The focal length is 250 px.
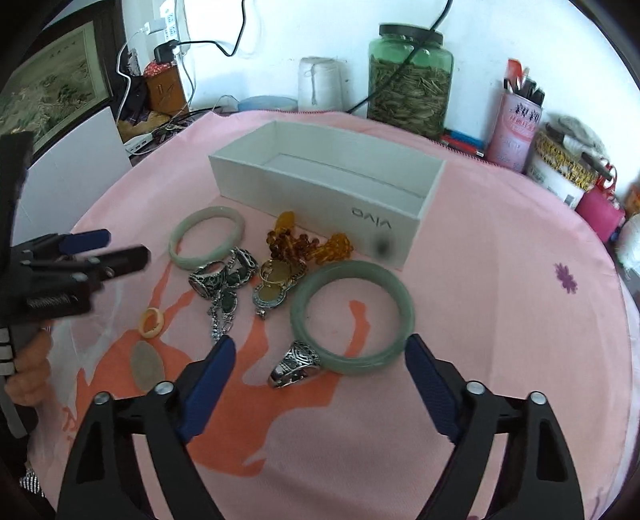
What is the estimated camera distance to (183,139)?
12.60 inches

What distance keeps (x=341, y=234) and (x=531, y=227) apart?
8.25 inches

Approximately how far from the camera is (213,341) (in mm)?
133

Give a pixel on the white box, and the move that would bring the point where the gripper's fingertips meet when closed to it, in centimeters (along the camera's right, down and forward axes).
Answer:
[320, 187], offset (0.0, -8.8, 1.7)

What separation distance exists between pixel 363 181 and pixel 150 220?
22.6 cm

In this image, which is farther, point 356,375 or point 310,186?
point 310,186

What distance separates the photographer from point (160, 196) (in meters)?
0.24

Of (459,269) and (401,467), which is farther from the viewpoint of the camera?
(459,269)

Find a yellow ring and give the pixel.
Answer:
(151,322)

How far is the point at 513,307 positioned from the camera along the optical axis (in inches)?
5.30

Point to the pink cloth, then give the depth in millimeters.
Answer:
(499, 320), 130 millimeters

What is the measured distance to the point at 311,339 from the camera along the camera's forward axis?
0.12 metres

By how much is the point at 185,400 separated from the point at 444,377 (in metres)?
0.09

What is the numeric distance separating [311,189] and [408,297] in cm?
9.0

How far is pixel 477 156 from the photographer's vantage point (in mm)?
275

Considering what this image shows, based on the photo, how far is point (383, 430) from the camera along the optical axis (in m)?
0.10

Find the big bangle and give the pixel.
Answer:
[352,315]

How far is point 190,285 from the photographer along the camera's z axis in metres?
0.16

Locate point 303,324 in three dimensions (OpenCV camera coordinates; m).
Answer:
(-0.009, 0.028, 0.132)

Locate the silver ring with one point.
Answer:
(294, 364)

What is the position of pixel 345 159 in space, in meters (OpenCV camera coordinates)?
(0.025, -0.113, 0.228)

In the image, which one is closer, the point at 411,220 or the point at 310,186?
the point at 411,220
